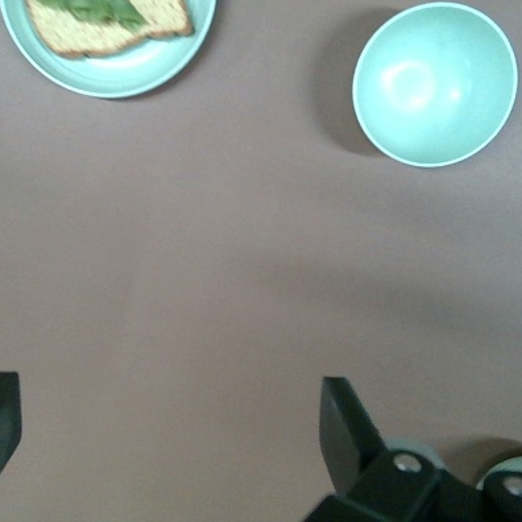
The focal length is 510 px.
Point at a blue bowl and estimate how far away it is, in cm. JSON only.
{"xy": [434, 83], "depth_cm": 46.9}
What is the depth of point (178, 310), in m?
0.537
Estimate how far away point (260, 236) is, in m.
0.516
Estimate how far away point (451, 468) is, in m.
0.552
